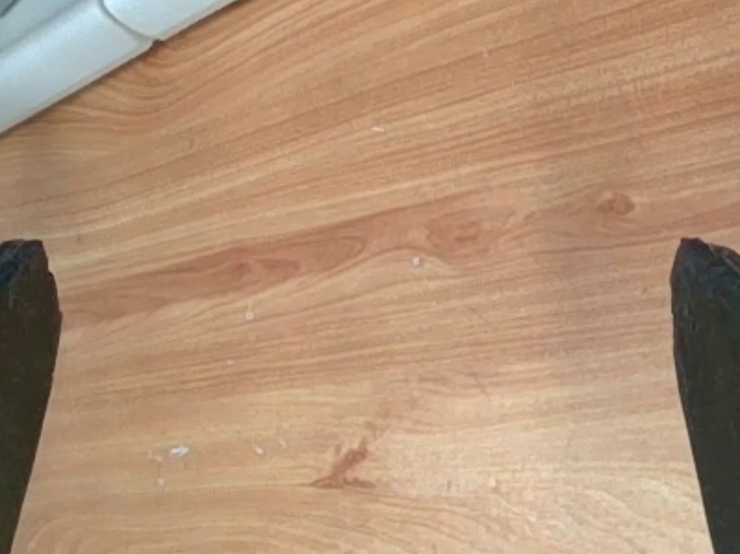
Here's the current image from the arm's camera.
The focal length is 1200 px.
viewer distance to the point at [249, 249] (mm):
376
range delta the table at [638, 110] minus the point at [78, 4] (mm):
-115
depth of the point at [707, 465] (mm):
135
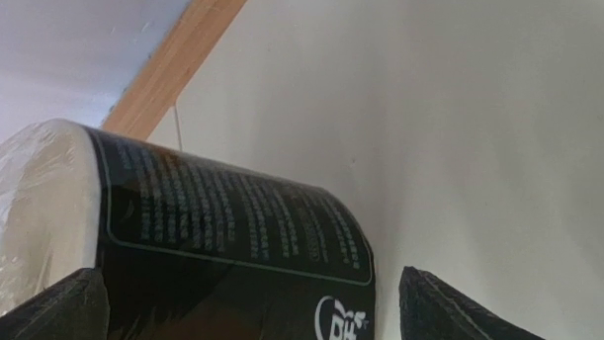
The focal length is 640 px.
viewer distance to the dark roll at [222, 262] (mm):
179
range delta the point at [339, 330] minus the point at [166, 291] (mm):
32
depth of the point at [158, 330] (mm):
166
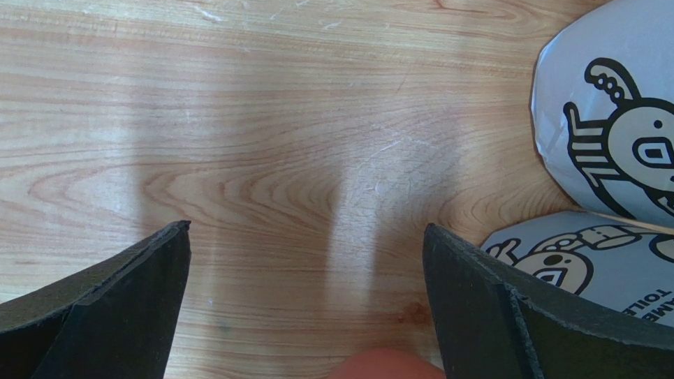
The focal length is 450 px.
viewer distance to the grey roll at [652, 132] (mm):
154
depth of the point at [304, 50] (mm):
186
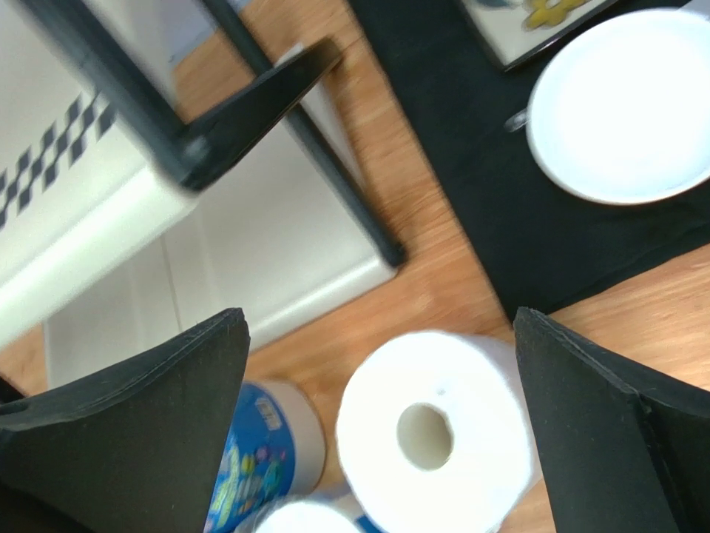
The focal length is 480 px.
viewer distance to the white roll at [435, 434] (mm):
267
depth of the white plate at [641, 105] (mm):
294
